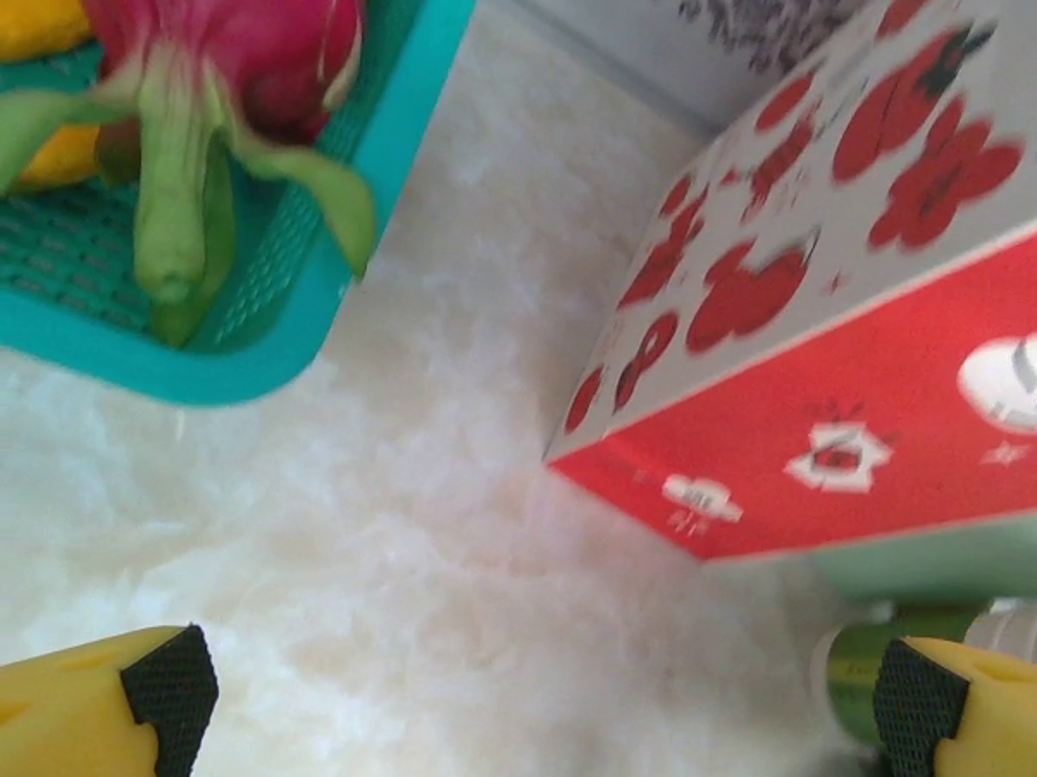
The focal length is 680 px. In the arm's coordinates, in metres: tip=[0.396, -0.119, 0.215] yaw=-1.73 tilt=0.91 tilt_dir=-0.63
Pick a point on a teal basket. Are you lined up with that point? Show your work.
Teal basket: pixel (59, 323)
Where the gripper would land, going straight down: (279, 651)
Offset right in the image: about -0.079 m
Offset up in the image: about 0.074 m
Image right, in the arm's axes = (cos(yaw), sin(yaw)) = (cos(-1.73), sin(-1.73)) = (-0.159, -0.987)
Image up, in the arm's axes = (-sin(yaw), cos(yaw)) = (0.987, -0.159)
Move = offset right * image right + offset up * image up = -0.079 * (-0.159, -0.987) + 0.074 * (0.987, -0.159) = (0.086, 0.066) m
Goal = tip + move = (0.396, -0.119) + (0.086, 0.066) = (0.482, -0.053) m
Distance to move = sqrt(0.086^2 + 0.066^2) = 0.108 m
Lined up (within 0.02 m)? 0.108 >= 0.02, so no
